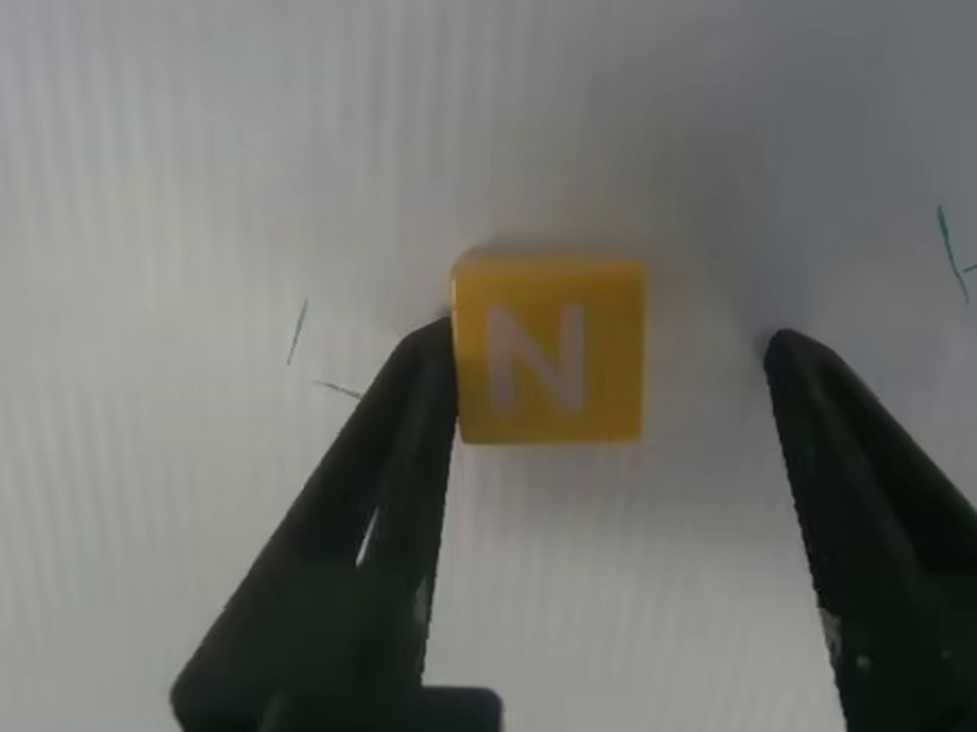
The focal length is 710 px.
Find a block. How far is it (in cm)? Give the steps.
Pixel: (548, 307)
Edges: (454, 347), (643, 347)
Size in pixels = 643 - 454 = 189 px
Actual size ~ 3.1 cm
Distance = focal length * actual size / size in pixels = 710 * 3.1 / 189 = 11.6 cm
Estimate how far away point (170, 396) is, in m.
0.125
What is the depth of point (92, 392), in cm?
12.5
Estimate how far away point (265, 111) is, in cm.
10.8
